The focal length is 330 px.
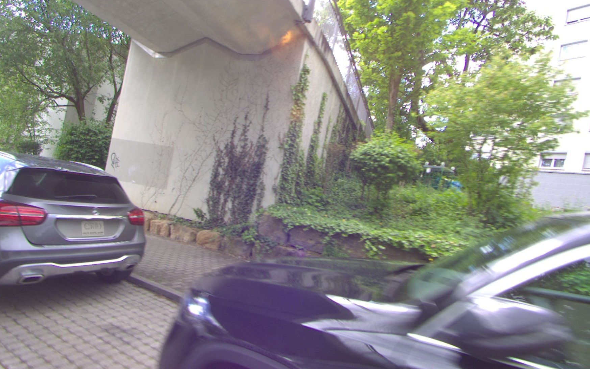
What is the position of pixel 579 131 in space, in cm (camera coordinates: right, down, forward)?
(472, -84, 572)

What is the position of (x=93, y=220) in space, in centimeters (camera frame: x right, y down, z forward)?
(-212, 37, 344)

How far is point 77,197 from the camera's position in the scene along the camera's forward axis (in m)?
3.62

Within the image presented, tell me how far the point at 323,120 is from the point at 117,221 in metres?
7.10

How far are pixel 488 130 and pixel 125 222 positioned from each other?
644 centimetres

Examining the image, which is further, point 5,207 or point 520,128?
point 520,128

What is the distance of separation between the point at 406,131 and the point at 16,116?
16.9 metres

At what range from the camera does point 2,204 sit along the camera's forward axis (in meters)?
2.97

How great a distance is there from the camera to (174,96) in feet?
29.9

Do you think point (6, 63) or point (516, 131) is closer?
point (516, 131)

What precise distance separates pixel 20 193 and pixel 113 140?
7.56 metres

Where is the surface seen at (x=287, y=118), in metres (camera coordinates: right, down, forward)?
(-0.19, -1.48, 7.79)

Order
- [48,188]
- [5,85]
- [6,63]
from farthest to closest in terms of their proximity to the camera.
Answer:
[5,85]
[6,63]
[48,188]

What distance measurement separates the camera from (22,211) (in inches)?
119

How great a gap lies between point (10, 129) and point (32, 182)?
17.2 m

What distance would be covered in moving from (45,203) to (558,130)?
293 inches

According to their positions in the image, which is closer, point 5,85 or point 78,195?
point 78,195

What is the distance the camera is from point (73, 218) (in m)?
3.34

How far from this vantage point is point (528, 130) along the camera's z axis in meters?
5.61

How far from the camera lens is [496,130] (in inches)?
255

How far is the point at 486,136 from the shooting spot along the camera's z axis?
6.43m

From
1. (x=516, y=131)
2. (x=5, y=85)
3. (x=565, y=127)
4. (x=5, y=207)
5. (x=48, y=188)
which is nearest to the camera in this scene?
(x=5, y=207)

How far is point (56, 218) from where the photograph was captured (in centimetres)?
319
